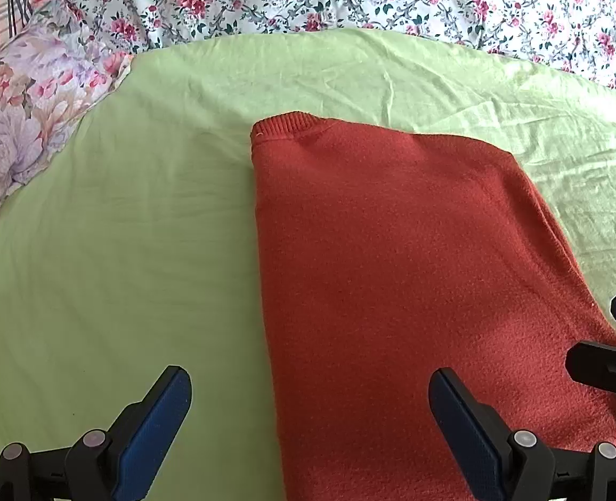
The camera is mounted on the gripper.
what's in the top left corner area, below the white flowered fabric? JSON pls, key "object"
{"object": "pinkish floral fabric, possibly a pillow"}

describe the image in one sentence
A folded rust-red knit garment lies on a light green sheet with floral fabric along the top, and black gripper fingers show at the bottom and right edges.

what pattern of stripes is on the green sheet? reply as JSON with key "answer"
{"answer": "No stripes, the green sheet is plain."}

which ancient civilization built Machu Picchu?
The Inca

For this photo, is the light green sheet @ (103, 262) or the rust-red knitted sweater @ (400, 305) closer to the camera? Answer in a sentence.
The rust-red knitted sweater is nearer.

